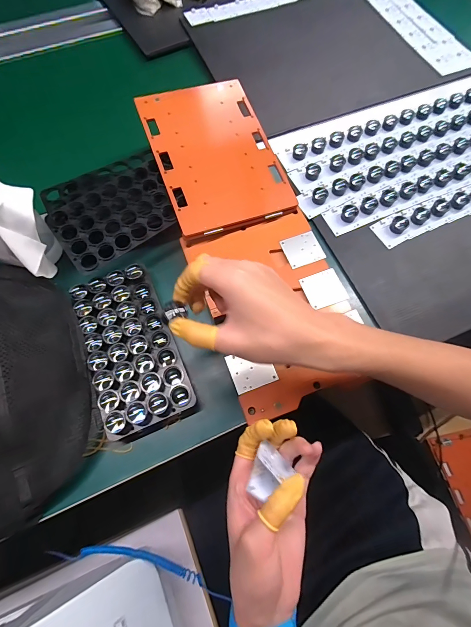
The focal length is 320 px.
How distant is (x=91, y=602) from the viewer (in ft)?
1.206

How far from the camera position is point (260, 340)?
0.830 feet

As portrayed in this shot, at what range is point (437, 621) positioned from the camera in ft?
1.234

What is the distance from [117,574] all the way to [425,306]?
1.704 ft

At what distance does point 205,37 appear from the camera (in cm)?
60.6

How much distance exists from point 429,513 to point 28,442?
0.544 meters

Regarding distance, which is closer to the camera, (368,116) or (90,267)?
(90,267)

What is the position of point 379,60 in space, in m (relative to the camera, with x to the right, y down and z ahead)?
(0.257, -0.453, 0.566)

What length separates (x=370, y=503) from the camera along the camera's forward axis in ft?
1.634

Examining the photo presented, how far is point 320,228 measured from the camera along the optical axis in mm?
464

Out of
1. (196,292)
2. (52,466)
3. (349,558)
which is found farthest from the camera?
(349,558)

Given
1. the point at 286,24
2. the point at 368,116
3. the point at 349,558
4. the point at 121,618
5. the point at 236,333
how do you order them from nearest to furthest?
the point at 236,333 < the point at 121,618 < the point at 349,558 < the point at 368,116 < the point at 286,24

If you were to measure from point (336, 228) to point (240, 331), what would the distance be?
0.935 ft

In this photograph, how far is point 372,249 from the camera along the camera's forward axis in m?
0.450

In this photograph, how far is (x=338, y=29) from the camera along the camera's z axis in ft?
1.895

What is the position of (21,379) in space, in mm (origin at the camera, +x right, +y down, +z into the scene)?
(-237, 72, 351)

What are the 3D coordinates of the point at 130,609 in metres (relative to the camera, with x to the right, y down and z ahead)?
(-0.126, 0.354, 0.388)

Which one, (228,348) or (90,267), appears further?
(90,267)

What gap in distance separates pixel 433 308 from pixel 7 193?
1.765 feet

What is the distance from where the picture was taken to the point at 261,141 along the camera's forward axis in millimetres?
450

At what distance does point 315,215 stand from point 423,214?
0.150 meters

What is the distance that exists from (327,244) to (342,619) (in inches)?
19.12

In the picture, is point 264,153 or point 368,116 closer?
point 264,153
